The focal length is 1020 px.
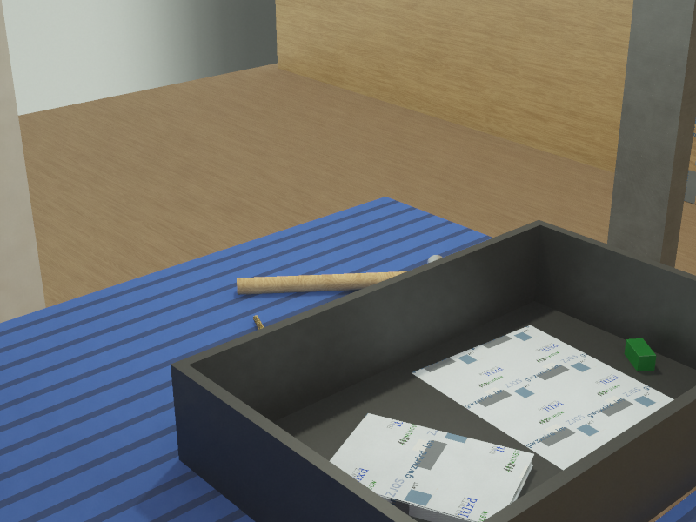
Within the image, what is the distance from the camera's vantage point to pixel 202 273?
5.075 feet

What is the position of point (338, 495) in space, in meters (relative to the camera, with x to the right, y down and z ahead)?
(-0.008, 0.203, 0.882)

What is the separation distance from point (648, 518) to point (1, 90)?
2.210 metres

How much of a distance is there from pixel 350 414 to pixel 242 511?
0.204 m

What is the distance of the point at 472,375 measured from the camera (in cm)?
126.3

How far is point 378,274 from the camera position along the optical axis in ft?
4.861

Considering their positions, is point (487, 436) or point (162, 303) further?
point (162, 303)

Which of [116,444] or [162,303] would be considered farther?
[162,303]

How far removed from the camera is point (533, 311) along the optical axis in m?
1.419

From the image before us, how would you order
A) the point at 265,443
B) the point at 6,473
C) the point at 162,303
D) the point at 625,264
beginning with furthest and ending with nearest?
the point at 162,303 → the point at 625,264 → the point at 6,473 → the point at 265,443

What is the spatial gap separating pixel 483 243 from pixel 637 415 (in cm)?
30.5

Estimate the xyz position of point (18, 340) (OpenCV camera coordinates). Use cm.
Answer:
(-44.0, 10.6, 135.7)

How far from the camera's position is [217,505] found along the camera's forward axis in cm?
103.7

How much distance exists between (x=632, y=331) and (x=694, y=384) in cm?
12.0

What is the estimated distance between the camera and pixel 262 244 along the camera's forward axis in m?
1.646

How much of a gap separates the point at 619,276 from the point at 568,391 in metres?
0.188

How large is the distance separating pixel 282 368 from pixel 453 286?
0.281 metres

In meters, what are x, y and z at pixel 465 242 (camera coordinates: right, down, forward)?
(0.190, -0.030, 1.651)

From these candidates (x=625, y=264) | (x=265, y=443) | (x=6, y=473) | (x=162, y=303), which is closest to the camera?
(x=265, y=443)

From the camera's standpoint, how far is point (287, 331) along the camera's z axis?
114.0 centimetres

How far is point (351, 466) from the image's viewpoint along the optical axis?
1067 millimetres

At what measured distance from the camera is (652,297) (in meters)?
1.292
